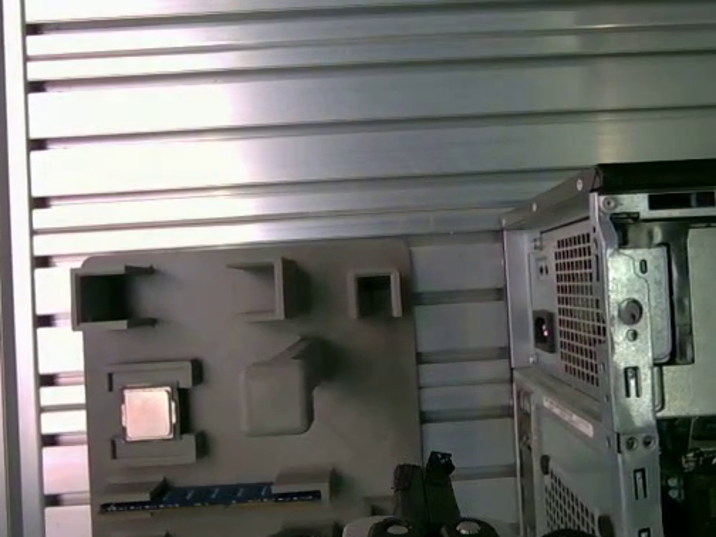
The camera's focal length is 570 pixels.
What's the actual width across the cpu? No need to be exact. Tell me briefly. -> My estimate is 4 centimetres.
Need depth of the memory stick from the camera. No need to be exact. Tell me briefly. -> The depth is 35 centimetres.
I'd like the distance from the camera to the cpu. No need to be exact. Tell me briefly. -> 36 centimetres, roughly.
